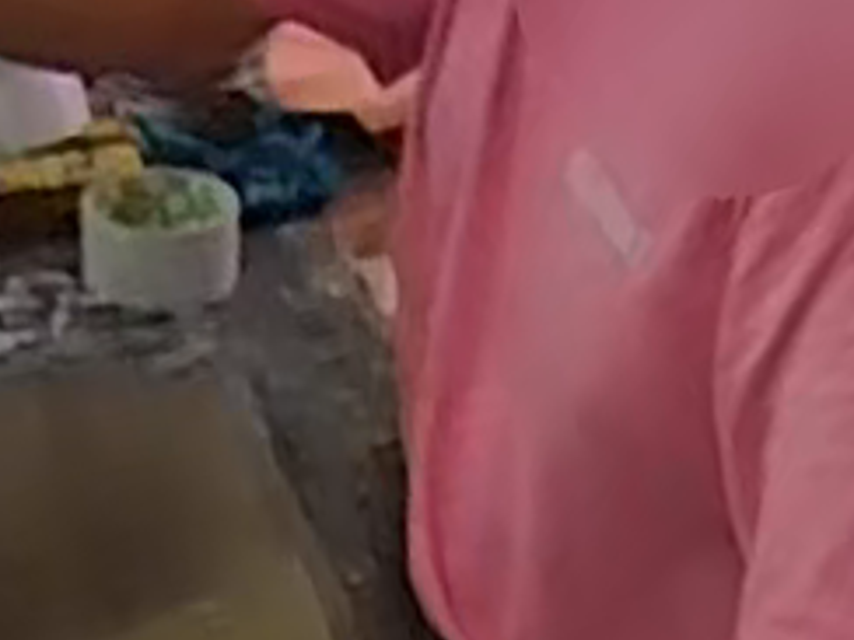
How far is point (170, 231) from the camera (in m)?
1.290
